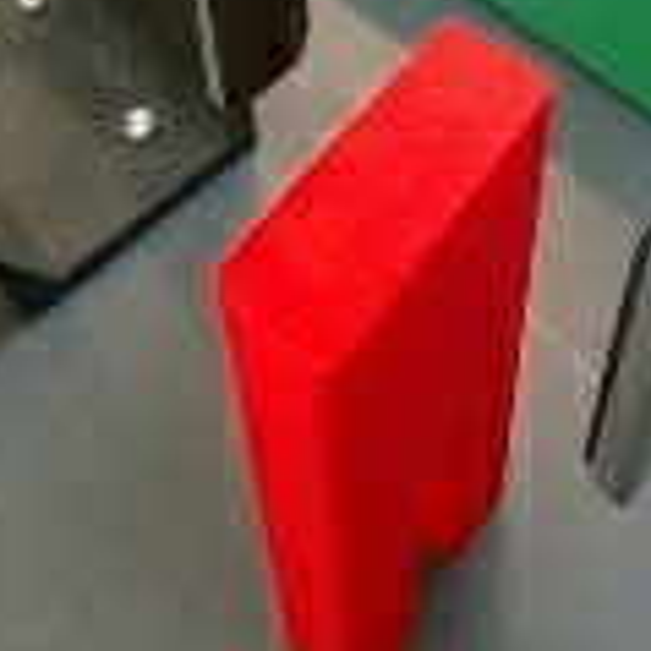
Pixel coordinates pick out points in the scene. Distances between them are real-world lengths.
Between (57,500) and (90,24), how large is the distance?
0.152 meters

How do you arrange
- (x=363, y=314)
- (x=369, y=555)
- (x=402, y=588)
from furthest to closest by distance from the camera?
(x=402, y=588)
(x=369, y=555)
(x=363, y=314)

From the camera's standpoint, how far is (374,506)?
6.17 inches

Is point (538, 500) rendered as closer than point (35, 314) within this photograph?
Yes

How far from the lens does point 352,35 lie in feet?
1.075

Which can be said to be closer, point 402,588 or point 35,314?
point 402,588

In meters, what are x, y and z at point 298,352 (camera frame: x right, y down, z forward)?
(-0.004, 0.003, 0.127)

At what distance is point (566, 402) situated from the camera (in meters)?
0.239

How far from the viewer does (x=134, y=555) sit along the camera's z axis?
227mm

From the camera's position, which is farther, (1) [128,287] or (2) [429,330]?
(1) [128,287]

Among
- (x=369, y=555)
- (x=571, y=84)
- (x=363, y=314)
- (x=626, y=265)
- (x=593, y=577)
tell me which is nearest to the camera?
(x=363, y=314)

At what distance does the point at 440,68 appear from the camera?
155 millimetres

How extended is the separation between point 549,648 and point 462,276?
0.302ft

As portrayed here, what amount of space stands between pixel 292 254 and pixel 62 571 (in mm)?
125

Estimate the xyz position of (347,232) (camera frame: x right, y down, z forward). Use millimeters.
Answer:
(4, -11, 138)

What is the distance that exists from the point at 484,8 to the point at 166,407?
0.566 feet

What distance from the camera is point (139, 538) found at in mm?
230

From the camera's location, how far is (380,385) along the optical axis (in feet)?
0.455

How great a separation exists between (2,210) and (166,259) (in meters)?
0.054

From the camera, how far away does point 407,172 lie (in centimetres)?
14.3

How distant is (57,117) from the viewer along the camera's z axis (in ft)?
1.004

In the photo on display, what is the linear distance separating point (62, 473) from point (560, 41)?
204mm

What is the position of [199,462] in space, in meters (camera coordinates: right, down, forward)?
(-0.035, 0.029, 0.240)
